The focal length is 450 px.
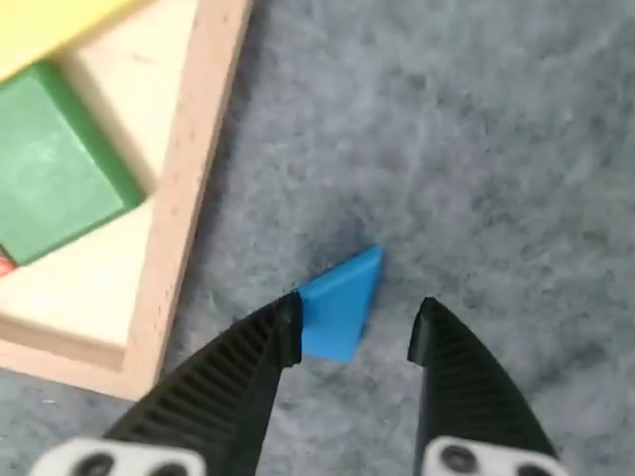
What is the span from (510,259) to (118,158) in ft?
0.326

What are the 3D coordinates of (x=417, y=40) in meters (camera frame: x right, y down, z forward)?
(0.022, -0.041, 0.096)

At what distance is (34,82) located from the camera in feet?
0.303

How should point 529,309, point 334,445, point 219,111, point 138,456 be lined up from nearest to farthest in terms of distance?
point 138,456, point 219,111, point 529,309, point 334,445

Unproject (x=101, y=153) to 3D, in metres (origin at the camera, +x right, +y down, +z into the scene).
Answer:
(-0.046, -0.017, 0.099)

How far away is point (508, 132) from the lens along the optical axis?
10.4 cm

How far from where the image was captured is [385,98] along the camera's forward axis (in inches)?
3.99

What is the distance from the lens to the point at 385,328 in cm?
12.8

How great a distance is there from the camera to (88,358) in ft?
0.404

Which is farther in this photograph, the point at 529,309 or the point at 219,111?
the point at 529,309

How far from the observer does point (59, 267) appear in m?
0.118

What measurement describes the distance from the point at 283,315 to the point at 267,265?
1.7cm

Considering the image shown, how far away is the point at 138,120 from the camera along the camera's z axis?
10.3 cm

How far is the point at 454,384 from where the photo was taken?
9.1cm

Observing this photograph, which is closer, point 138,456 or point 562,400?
point 138,456

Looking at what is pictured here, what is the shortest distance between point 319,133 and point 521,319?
76mm

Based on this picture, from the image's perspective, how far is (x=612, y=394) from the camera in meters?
0.134

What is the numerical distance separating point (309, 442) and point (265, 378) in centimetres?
5.7

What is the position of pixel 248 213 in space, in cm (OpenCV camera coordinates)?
(-1.6, -0.5, 11.4)

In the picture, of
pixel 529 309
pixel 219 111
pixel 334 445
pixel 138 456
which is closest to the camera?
pixel 138 456

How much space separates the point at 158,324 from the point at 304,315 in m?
0.038

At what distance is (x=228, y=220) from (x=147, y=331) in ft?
0.121

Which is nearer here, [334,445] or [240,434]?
[240,434]
